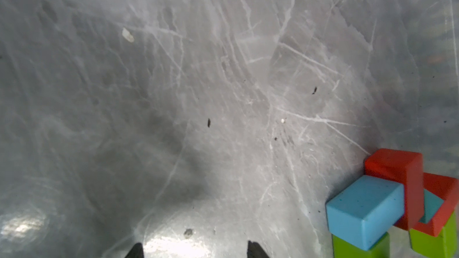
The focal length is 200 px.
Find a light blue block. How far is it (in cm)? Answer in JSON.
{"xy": [367, 208], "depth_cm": 14.9}
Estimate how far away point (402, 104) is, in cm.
20.1
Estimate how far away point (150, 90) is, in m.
0.098
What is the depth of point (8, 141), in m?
0.078
